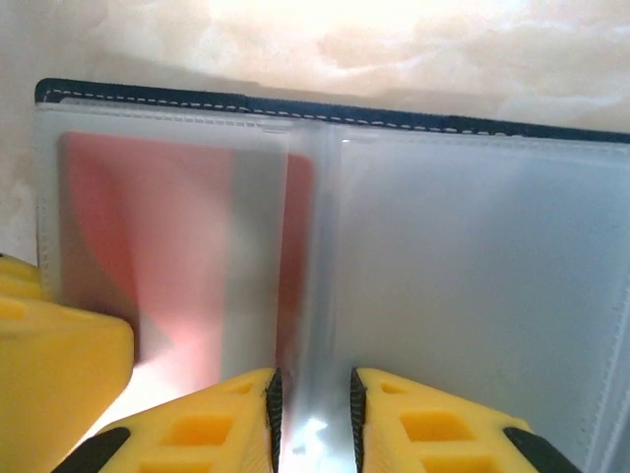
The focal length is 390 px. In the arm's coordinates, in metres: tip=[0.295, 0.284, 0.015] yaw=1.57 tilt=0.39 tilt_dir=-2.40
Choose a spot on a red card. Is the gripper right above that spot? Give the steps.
Red card: at (148, 227)
Going straight down, the gripper lands at: (317, 387)
Error right in the image ≈ -0.042 m
Error up in the image ≈ 0.038 m
Image right, in the arm's axes = (cos(yaw), sin(yaw)) = (cos(1.57), sin(1.57)) = (0.001, 1.000)
Image up, in the arm's axes = (-sin(yaw), cos(yaw)) = (-1.000, 0.001)
Move = error right * image right + error up * image up = -0.042 * (0.001, 1.000) + 0.038 * (-1.000, 0.001) = (-0.038, -0.042) m
Target = tip + move = (0.295, 0.284) + (-0.038, -0.042) = (0.257, 0.242) m
Length of the move = sqrt((-0.038)^2 + (-0.042)^2) = 0.057 m
Lined up (within 0.02 m)? 0.057 >= 0.02, so no
